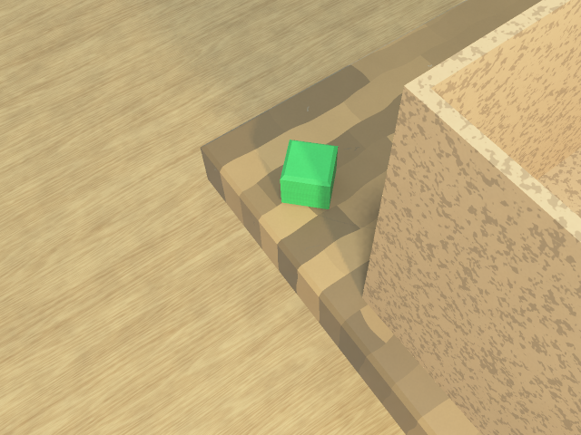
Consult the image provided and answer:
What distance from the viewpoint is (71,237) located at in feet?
4.099

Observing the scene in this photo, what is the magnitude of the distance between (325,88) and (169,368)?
90.8 centimetres

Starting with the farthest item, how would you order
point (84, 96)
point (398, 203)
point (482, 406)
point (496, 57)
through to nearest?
point (84, 96) → point (482, 406) → point (398, 203) → point (496, 57)

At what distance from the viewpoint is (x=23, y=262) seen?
1.224 metres

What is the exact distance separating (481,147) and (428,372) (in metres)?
0.119

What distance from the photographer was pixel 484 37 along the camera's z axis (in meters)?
0.146

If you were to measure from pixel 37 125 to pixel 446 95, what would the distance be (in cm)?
139.9

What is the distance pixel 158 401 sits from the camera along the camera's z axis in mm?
1082

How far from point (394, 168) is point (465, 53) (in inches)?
1.35

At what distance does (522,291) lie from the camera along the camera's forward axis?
0.475 feet

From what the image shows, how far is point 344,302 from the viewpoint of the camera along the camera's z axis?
242 millimetres

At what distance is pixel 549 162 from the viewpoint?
0.257 meters

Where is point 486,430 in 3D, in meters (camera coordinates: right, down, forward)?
(0.066, 0.072, 0.211)

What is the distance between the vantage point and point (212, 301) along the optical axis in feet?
3.851

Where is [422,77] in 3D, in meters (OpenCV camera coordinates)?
(0.030, -0.031, 0.140)

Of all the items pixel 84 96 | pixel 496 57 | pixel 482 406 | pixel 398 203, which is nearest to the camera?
pixel 496 57

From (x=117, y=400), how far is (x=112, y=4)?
1.009m

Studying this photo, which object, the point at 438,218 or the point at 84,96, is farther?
the point at 84,96

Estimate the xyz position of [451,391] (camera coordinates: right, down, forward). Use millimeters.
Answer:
(56, 61, 218)

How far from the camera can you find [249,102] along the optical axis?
1.417 meters

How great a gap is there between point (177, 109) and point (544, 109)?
1.275 metres

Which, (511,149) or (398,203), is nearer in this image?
(398,203)
